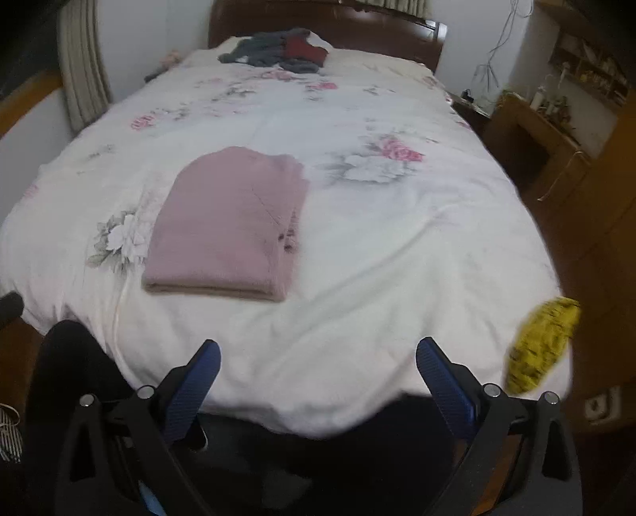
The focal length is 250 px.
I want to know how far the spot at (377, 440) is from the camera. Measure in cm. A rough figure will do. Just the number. 21
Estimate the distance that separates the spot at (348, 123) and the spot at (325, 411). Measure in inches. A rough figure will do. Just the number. 27
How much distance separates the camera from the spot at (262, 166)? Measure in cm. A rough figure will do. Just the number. 37
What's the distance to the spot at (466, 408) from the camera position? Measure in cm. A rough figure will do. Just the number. 6
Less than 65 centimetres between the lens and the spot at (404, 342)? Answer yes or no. yes
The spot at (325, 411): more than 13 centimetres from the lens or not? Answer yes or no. yes
